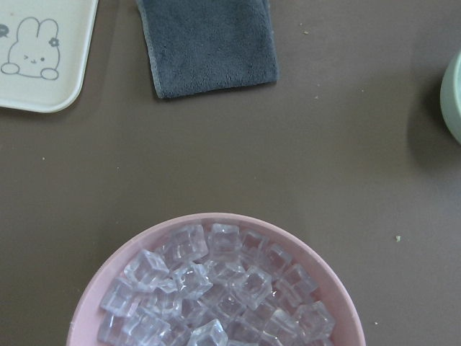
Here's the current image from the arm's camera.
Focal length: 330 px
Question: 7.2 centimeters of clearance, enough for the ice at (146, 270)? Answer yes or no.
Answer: Yes

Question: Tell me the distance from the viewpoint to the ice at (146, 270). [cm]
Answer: 25.8 centimeters

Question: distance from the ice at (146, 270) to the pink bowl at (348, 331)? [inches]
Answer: 6.0 inches

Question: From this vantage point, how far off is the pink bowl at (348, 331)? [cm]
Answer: 23.0 centimeters

